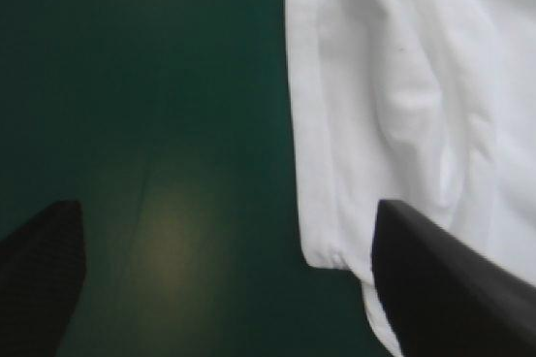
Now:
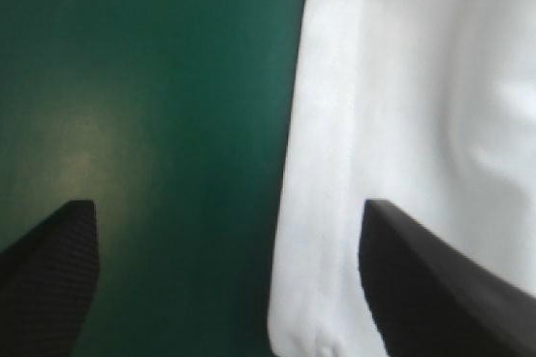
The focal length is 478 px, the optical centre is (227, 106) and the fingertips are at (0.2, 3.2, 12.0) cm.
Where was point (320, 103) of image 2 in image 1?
[308, 123]
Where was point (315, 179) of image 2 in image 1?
[314, 167]
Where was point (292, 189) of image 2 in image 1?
[301, 174]
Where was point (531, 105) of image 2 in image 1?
[408, 101]
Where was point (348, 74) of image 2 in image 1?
[320, 105]
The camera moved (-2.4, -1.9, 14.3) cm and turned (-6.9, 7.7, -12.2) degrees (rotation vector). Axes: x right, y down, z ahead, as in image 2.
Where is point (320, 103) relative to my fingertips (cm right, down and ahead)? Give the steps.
In image 1: (308, 123)
Lens distortion: small
Corrected for the turn = (308, 123) rotated by (6.9, -7.7, 12.2) degrees = (244, 76)
Parallax in x = 244 - 320 = -76 px
Pixels from centre = 244 - 227 = 17 px
Depth = (focal length * move right - pixels from centre * move ahead) / parallax = (478 * (-2.4) - 17 * 14.3) / (-76) = (-1147.2 - 243.1) / (-76) = -1390.3 / (-76) = 18.3 cm
Right of the camera = (x - centre x) * depth / focal length = (320 - 227) * 18.3 / 478 = 3.6 cm
Down from the camera = (y - centre y) * depth / focal length = (103 - 106) * 18.3 / 478 = -0.1 cm
Offset = (right, down, depth) - fingertips = (3.6, -0.1, 18.3) - (0.2, 3.2, 12.0) = (3.4, -3.3, 6.3) cm
If I closed now, would that point be between the fingertips? no
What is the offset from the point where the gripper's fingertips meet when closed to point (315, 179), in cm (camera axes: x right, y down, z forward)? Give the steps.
In image 1: (314, 167)
Lens distortion: small
Corrected for the turn = (314, 167) rotated by (6.9, -7.7, 12.2) degrees = (240, 119)
Parallax in x = 240 - 315 = -75 px
Pixels from centre = 240 - 227 = 13 px
Depth = (focal length * move right - pixels from centre * move ahead) / parallax = (478 * (-2.4) - 13 * 14.3) / (-75) = (-1147.2 - 185.9) / (-75) = -1333.1 / (-75) = 17.8 cm
Right of the camera = (x - centre x) * depth / focal length = (315 - 227) * 17.8 / 478 = 3.3 cm
Down from the camera = (y - centre y) * depth / focal length = (179 - 106) * 17.8 / 478 = 2.7 cm
Offset = (right, down, depth) - fingertips = (3.3, 2.7, 17.8) - (0.2, 3.2, 12.0) = (3.1, -0.5, 5.8) cm
If I closed now, would that point be between the fingertips? no
